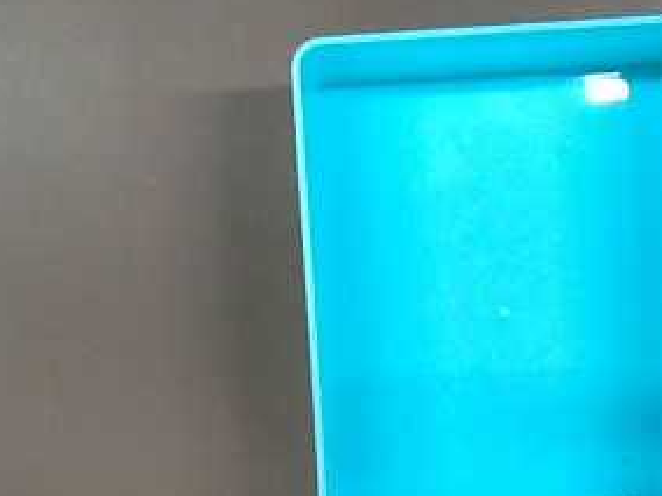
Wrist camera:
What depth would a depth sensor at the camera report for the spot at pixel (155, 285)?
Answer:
Close to 556 mm.
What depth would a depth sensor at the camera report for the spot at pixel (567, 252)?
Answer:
Close to 557 mm.
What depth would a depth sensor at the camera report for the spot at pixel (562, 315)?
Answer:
Close to 560 mm.
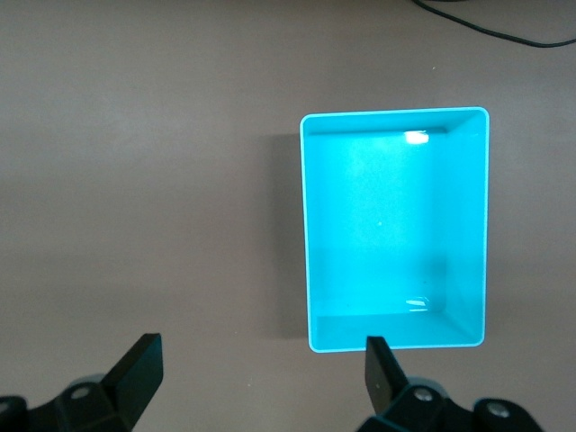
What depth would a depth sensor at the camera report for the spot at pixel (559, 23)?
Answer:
Close to 512 mm.
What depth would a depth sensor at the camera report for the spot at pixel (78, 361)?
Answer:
Close to 590 mm.
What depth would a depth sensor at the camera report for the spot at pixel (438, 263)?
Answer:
Close to 551 mm.
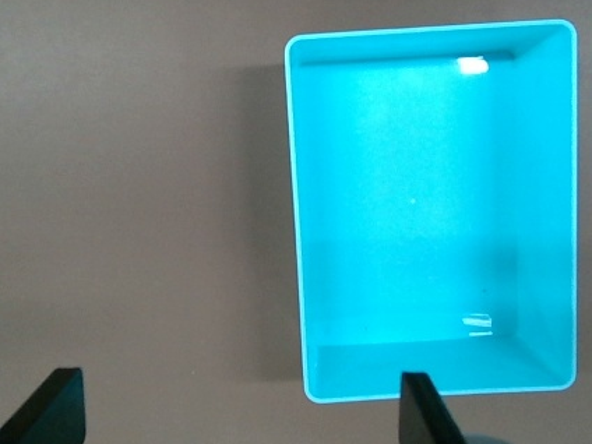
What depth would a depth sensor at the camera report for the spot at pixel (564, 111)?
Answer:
Close to 433 mm.
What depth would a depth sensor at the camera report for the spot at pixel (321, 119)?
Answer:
Close to 537 mm.
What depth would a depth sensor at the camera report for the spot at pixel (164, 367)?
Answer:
Close to 587 mm.
